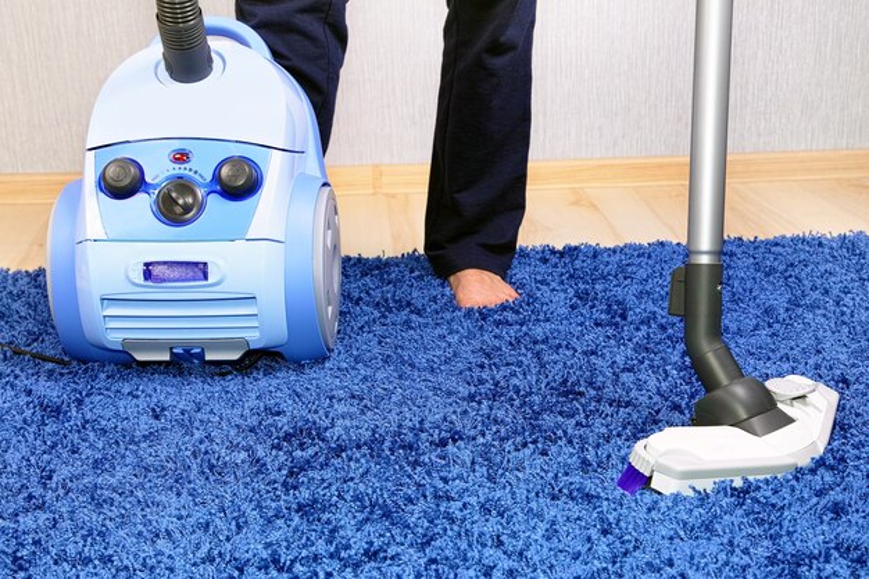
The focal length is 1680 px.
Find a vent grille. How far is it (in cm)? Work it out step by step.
Position in the image: (181, 318)
Opposite edges: (103, 318), (257, 318)
Span in pixels = 257 - 103 = 154 px
Real span ≈ 16.1 cm
Distance from the camera = focal length * real span / span in pixels = 1680 * 16.1 / 154 = 175.6 cm
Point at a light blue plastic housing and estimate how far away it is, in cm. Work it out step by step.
Position in the image: (217, 232)
Opposite edges: (161, 360), (245, 27)
Span in pixels = sqrt((245 - 161)^2 + (360 - 27)^2) = 343 px
Real span ≈ 36.0 cm
Distance from the camera = focal length * real span / span in pixels = 1680 * 36.0 / 343 = 176.3 cm
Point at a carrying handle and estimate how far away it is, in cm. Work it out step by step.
Position in the image: (233, 34)
Opposite edges: (157, 36), (271, 52)
Span in pixels = sqrt((271 - 157)^2 + (52 - 36)^2) = 115 px
Real span ≈ 12.7 cm
Distance from the camera = focal length * real span / span in pixels = 1680 * 12.7 / 115 = 185.5 cm
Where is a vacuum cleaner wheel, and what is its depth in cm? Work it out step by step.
Position in the image: (326, 265)
Opposite edges: (326, 186), (328, 349)
Span in pixels = sqrt((328 - 326)^2 + (349 - 186)^2) = 163 px
Real span ≈ 17.7 cm
Distance from the camera = focal length * real span / span in pixels = 1680 * 17.7 / 163 = 182.4 cm
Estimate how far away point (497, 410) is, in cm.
171.5
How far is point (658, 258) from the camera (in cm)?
216.7
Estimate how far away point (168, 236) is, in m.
1.743
